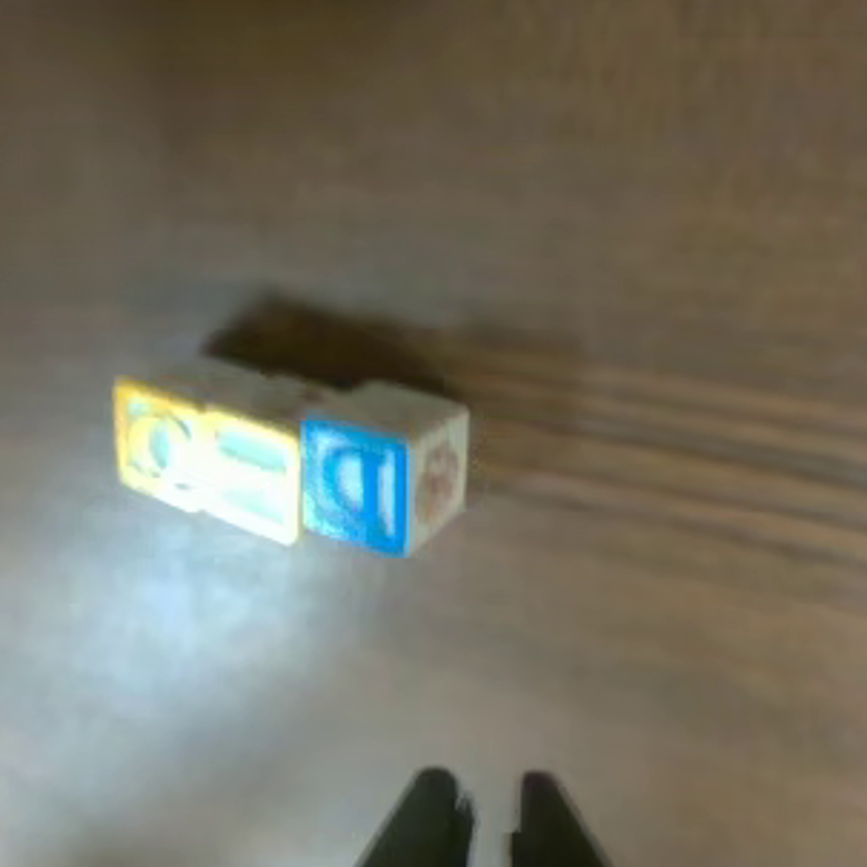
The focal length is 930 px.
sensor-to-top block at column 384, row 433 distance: 214 mm.
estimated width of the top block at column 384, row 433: 40 mm.
